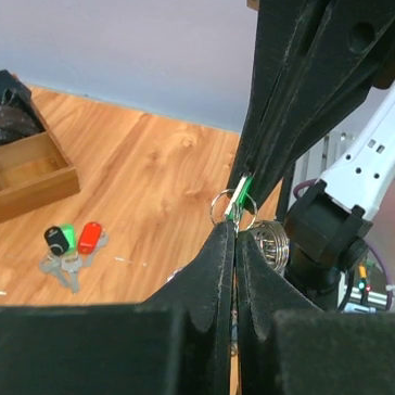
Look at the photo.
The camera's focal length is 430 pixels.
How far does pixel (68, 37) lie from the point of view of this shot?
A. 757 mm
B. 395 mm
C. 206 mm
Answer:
A.
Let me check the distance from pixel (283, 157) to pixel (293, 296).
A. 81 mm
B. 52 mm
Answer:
A.
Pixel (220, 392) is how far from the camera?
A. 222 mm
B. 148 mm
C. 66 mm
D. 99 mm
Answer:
C.
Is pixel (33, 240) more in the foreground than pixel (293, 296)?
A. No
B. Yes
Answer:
A.
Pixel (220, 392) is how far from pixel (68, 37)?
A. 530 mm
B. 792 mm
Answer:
B.
